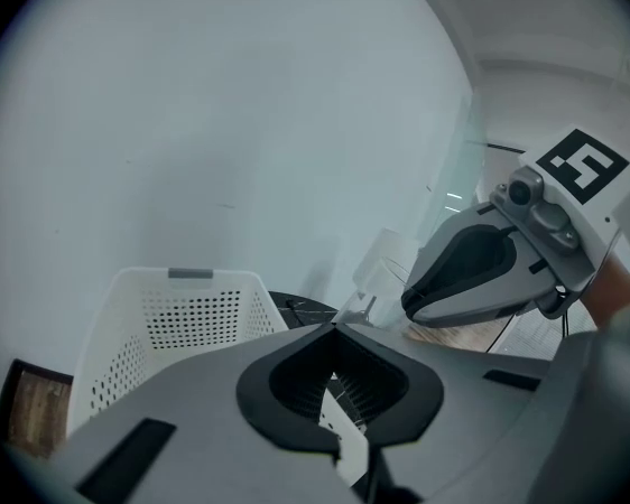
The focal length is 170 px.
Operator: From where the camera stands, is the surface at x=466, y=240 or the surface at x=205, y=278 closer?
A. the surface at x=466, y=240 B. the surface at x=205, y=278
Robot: A
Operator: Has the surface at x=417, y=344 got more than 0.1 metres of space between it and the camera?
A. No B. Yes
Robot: A
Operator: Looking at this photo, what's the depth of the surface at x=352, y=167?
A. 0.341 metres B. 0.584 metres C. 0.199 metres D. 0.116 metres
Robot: B
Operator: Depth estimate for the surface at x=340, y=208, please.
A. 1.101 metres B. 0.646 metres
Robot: B
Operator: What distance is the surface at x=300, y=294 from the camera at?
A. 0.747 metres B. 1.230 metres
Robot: A
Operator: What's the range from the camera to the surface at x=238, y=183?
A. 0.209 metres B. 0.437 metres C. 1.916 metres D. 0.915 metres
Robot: B
